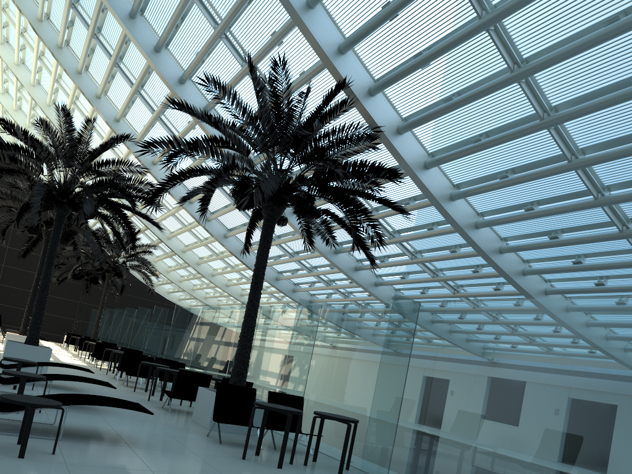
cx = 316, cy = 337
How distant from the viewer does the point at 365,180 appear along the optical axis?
11269 mm

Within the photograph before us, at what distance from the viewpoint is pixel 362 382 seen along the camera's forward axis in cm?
869

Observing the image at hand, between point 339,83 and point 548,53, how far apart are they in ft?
11.3

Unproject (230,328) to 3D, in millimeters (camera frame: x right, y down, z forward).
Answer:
(-2265, -241, 14257)

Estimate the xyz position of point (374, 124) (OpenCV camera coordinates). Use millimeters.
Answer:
(1178, -4299, 10872)

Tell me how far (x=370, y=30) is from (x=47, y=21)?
577 inches

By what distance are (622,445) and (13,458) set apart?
563 cm

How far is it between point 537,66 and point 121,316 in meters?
23.7

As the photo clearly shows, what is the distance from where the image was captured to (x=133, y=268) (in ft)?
89.7

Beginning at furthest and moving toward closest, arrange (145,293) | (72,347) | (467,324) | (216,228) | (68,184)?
(145,293) > (72,347) > (216,228) > (68,184) > (467,324)

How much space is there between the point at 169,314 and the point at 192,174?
33.9ft

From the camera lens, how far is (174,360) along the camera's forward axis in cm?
1753

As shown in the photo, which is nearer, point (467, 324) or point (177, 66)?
point (467, 324)

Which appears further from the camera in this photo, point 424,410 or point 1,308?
point 1,308

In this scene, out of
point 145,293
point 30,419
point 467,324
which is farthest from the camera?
point 145,293

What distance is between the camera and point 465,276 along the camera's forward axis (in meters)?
14.8

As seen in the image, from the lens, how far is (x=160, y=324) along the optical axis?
2007 cm

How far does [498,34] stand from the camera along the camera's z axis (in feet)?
27.3

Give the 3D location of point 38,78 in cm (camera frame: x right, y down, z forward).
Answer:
(-1220, -1137, 2367)

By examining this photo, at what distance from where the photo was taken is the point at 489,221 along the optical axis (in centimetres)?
1191

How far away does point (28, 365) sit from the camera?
35.3ft

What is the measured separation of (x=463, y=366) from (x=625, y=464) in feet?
7.61
